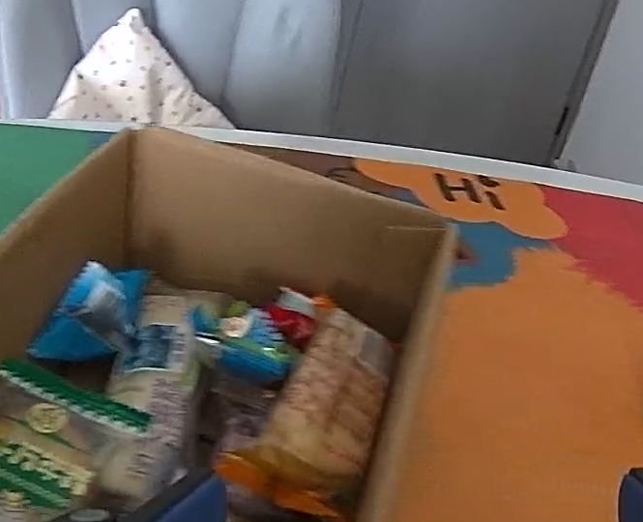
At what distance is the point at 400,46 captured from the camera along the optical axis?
1.96m

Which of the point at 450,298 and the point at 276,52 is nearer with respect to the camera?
the point at 450,298

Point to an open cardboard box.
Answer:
[406,340]

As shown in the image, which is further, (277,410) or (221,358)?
(221,358)

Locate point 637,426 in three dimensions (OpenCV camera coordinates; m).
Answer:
(0.172, 0.091, 0.361)

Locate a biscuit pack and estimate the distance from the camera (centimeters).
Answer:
[329,408], 25.1 centimeters

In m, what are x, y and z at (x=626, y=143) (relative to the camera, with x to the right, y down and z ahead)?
(0.791, -0.320, 1.758)

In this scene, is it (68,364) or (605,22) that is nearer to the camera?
(68,364)

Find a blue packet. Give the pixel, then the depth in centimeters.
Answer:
(87, 311), 28.1 centimeters

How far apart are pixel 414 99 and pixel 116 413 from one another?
191.9 centimetres

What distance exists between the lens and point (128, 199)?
33.3 cm

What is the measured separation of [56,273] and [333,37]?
2.418ft

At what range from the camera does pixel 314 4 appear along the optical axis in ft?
3.02

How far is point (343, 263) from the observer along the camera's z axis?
0.33m

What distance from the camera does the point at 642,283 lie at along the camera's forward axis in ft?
1.59

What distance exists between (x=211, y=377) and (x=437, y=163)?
34.0cm

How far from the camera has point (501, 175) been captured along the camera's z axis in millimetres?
578

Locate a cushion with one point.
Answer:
[134, 80]

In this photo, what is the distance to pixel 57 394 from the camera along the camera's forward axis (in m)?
0.24

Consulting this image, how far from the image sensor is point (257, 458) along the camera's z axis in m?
0.23

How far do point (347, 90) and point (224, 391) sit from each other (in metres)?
1.84
